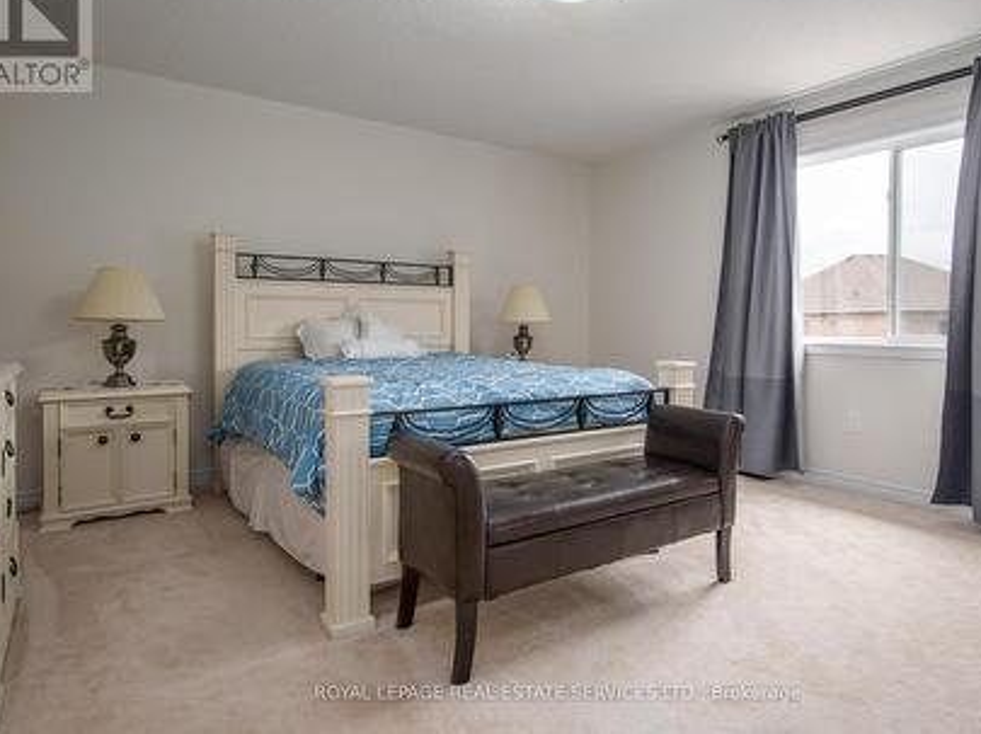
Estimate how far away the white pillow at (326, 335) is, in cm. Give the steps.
Edges: (295, 336), (358, 333)
True size ~ 38.5 cm
Size in the image = sqrt((358 - 295)**2 + (336 - 333)**2) = 63 px
Focal length ~ 620 px
Distance = focal length * true size / size in the image = 620 * 38.5 / 63 = 378.9 cm
